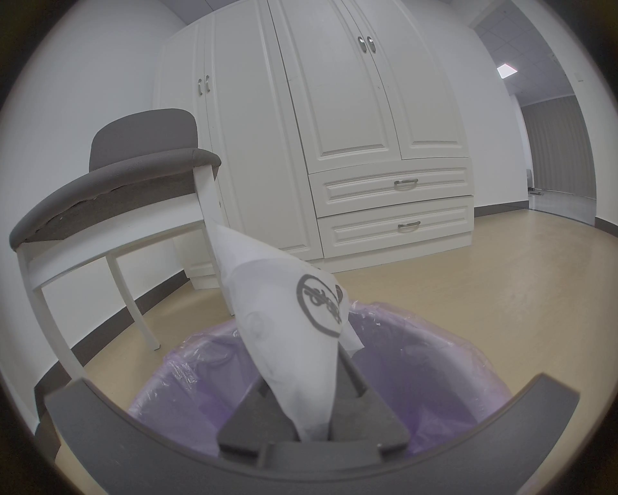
Judge whether pixel (203, 136) lies more than 1200 mm away from the camera.
Answer:
No.
Find which of pixel (161, 191) and pixel (376, 276) lies farther from the camera.
Answer:
pixel (376, 276)
Compute the norm of the vector from pixel (161, 191) to pixel (386, 162). (Unit: mm) Just the number.
Answer:
718
Measure how much further back pixel (386, 162) is relative to pixel (232, 334). (Unit: mm) Just the number.
Answer:
458
Compute the norm of the vector from pixel (376, 276) to pixel (203, 136). (Unit: mm) Just the number.
Answer:
1000
